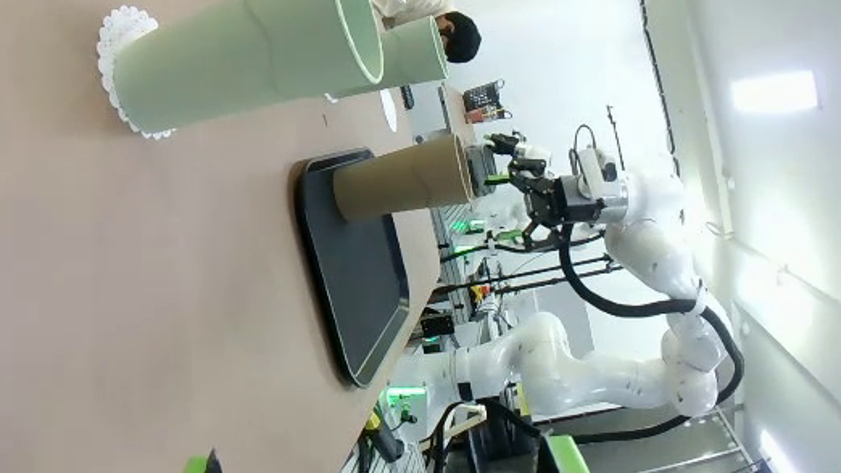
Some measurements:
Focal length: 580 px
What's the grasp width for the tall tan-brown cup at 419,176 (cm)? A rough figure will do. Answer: 7cm.
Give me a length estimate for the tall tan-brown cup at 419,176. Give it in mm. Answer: 159mm.
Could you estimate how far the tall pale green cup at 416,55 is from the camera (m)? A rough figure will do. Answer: 0.70m.
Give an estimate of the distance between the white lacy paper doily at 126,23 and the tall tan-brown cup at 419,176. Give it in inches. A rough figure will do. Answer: 15in.
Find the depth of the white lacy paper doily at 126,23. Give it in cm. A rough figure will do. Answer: 35cm.
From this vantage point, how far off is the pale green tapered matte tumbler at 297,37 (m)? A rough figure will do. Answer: 0.29m.
